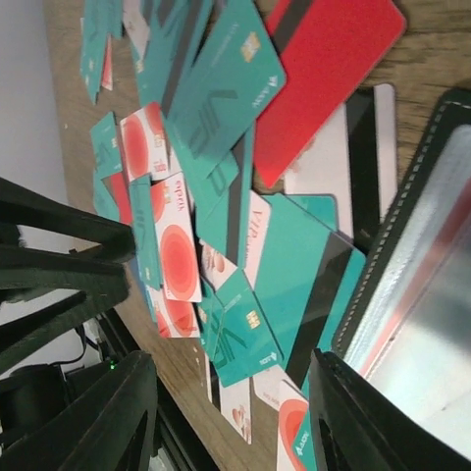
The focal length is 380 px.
Prompt: Which side of the red circle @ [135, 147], right or left, should a spoon go if it must sit between the red circle and the white card @ [260, 210] in the picture?
Response: Right

Prompt: Shifting my gaze from the white card @ [260, 210] to the red circle in this shot, do my eyes move right or left?
Response: Left

Prompt: Subtracting the camera distance of the white card @ [260, 210] from that of the red circle, is the result negative or positive?
Response: Positive

Prompt: In a depth map coloured red for near and blue for far, would the red circle be redder than the white card @ [260, 210]?
Response: No

